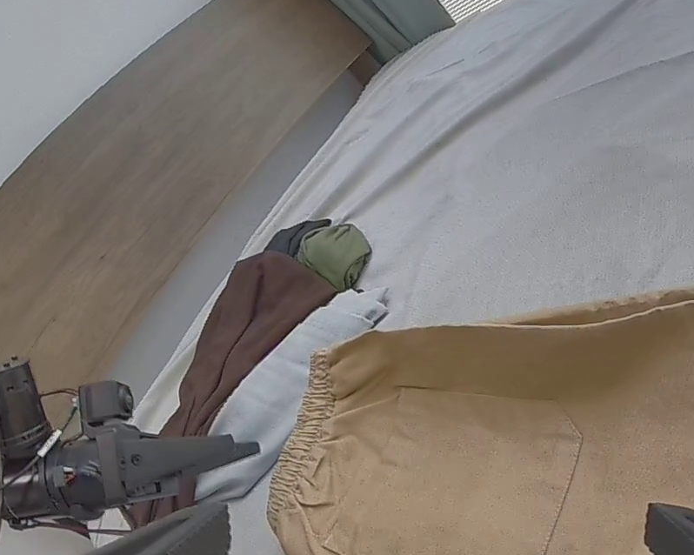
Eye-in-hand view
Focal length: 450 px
Ranking the point at (249,17) and the point at (331,208) by depth, the farther comes out as the point at (249,17).
Between the point at (323,110) and the point at (621,153), the more distant from the lens is the point at (323,110).
The photo places the point at (361,27) at a depth of 128.7 centimetres.
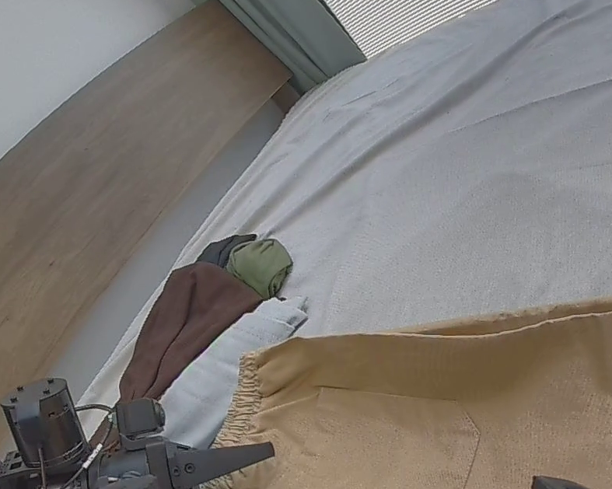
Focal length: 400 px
Ranking the point at (457,442) and the point at (166,75) by depth, the farther comes out as the point at (166,75).
Between the point at (193,476) and the point at (533,386), the more distant from the lens is the point at (193,476).
The photo places the point at (384,302) at a depth of 37.9 centimetres.
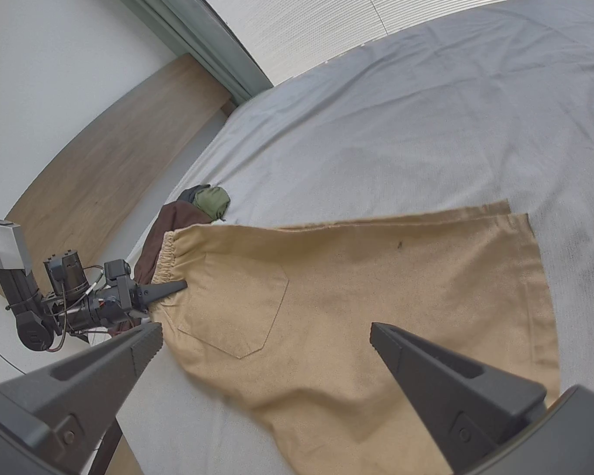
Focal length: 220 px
Ranking the point at (147,209) and the point at (323,382) by depth, the farther comes out as the point at (147,209).
Between the point at (184,239) and the point at (413,222), the more distant from the lens is the point at (184,239).
The photo places the point at (179,402) at a depth of 26.4 centimetres.
